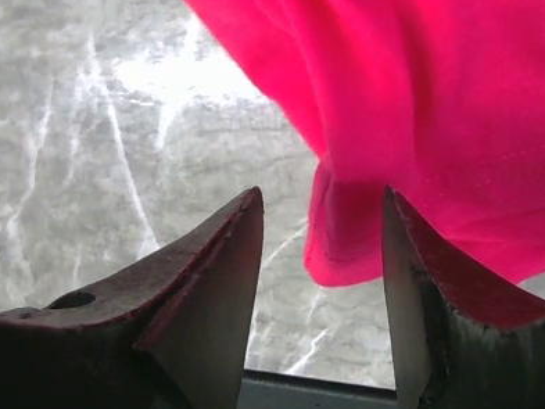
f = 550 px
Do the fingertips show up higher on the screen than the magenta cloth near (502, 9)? No.
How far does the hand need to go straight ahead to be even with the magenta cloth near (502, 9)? 0.045 m.
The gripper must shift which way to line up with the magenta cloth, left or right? Going by the photo, right.
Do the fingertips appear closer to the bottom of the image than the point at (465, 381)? No.
